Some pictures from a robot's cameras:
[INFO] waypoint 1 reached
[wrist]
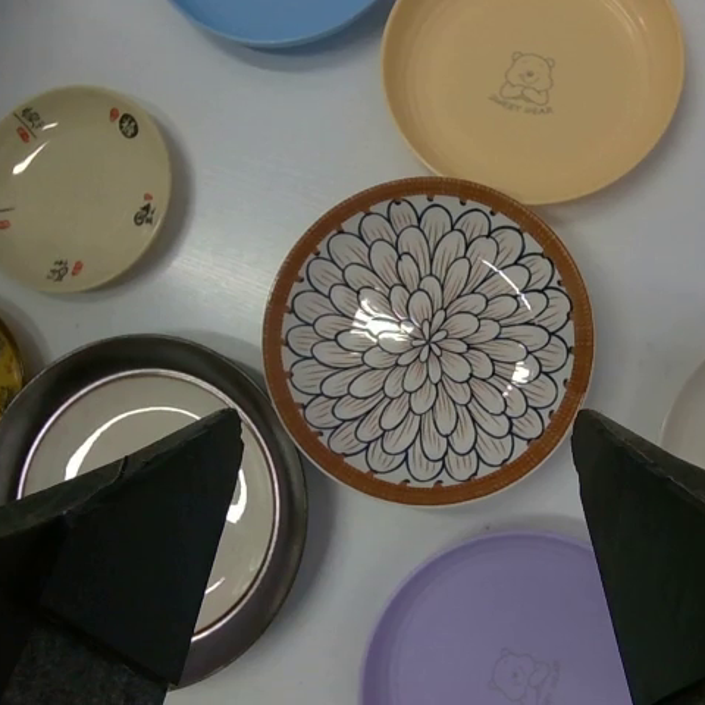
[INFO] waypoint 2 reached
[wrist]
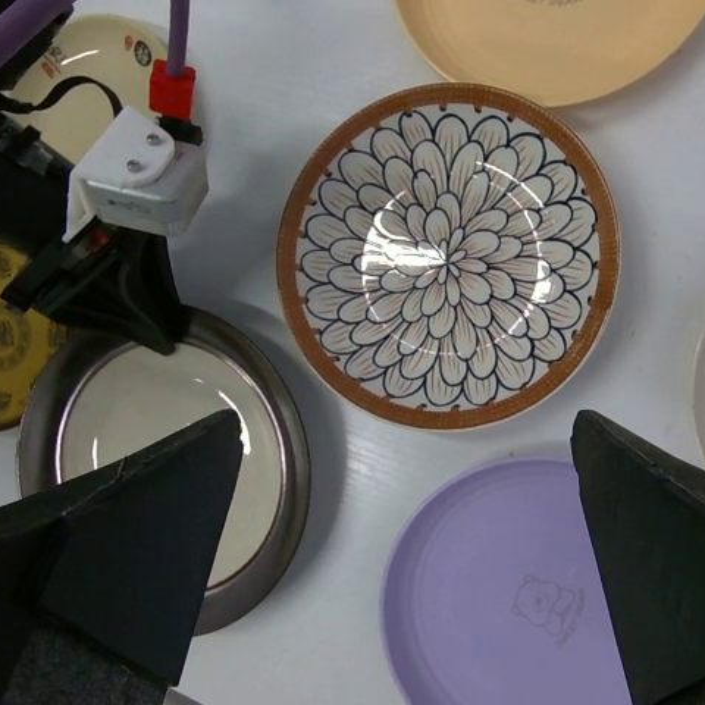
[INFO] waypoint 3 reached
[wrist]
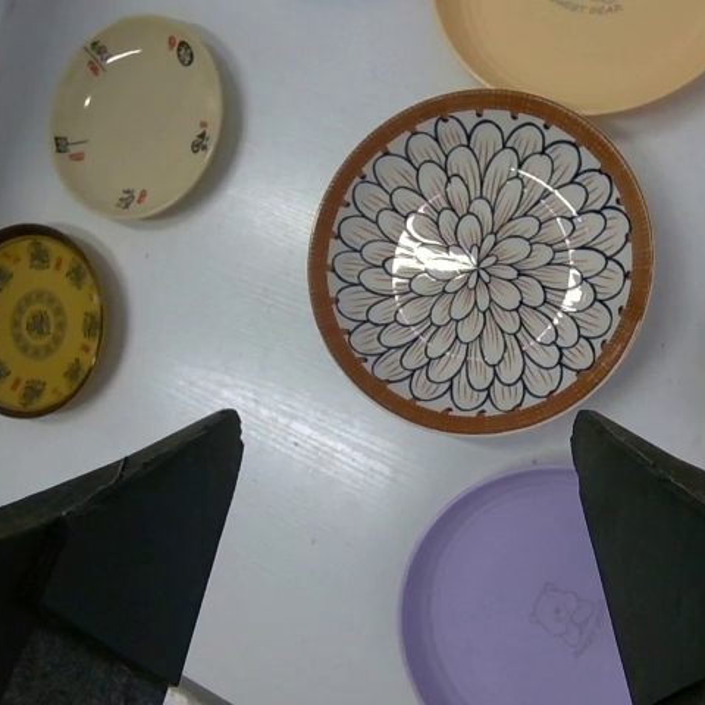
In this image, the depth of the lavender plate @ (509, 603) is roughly 36.2 centimetres.
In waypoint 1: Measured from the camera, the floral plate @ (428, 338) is 38.5 centimetres away.
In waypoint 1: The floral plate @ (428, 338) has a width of 20.4 centimetres.
